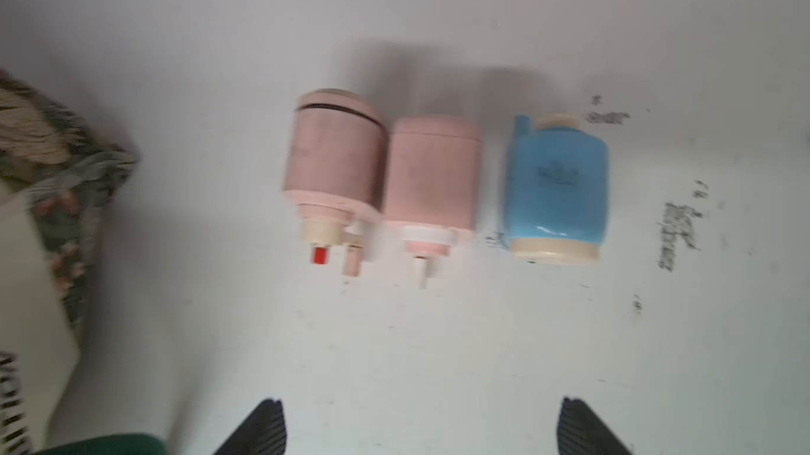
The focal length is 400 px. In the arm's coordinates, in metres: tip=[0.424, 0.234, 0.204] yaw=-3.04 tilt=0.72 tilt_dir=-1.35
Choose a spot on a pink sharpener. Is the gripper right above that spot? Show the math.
Pink sharpener: pixel (434, 144)
Where the gripper would land: (449, 345)
Gap right in the picture ≈ -0.006 m
Gap up in the picture ≈ 0.109 m
Picture right, in the arm's axes = (cos(yaw), sin(yaw)) = (cos(-3.04), sin(-3.04)) = (-0.995, -0.101)
Picture up, in the arm's axes = (-sin(yaw), cos(yaw)) = (0.101, -0.995)
Move = gap right * picture right + gap up * picture up = -0.006 * (-0.995, -0.101) + 0.109 * (0.101, -0.995) = (0.017, -0.108) m
Target = tip + move = (0.424, 0.234) + (0.017, -0.108) = (0.441, 0.126) m
Distance to move = sqrt(0.017^2 + (-0.108)^2) = 0.109 m
Lined up (within 0.02 m)? 0.109 >= 0.02, so no
